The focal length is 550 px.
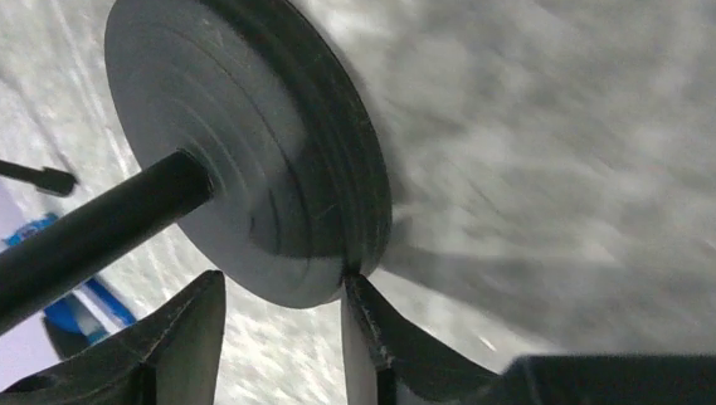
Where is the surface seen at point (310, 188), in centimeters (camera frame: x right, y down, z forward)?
(-1.2, -0.3, 13.2)

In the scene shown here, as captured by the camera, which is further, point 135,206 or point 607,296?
point 135,206

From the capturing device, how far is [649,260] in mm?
100

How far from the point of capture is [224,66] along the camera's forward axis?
129mm

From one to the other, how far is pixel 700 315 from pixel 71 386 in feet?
0.333

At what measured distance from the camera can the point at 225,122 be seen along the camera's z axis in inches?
5.45

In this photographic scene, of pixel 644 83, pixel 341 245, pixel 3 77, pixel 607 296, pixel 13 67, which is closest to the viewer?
pixel 644 83

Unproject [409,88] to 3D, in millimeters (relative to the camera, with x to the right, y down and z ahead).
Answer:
(10, -23, 115)

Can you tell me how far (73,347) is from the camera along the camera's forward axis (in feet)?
1.317

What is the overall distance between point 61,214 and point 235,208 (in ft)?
1.052

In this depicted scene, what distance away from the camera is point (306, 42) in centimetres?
12.2

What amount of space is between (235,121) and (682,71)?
94 mm

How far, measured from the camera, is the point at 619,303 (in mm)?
109

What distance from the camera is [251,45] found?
0.122 meters

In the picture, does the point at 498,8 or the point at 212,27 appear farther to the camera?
the point at 212,27

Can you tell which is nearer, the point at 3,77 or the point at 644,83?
the point at 644,83

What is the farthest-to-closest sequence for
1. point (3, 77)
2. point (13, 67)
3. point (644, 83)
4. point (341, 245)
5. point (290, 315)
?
point (3, 77) → point (13, 67) → point (290, 315) → point (341, 245) → point (644, 83)

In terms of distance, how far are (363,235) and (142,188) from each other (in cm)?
6.2

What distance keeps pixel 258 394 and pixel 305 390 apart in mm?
63

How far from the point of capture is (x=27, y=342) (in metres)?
0.576

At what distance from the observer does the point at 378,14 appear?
0.110 metres

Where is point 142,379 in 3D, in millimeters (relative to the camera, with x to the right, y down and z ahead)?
(-31, 25, 75)

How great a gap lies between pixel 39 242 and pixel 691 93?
0.450 feet
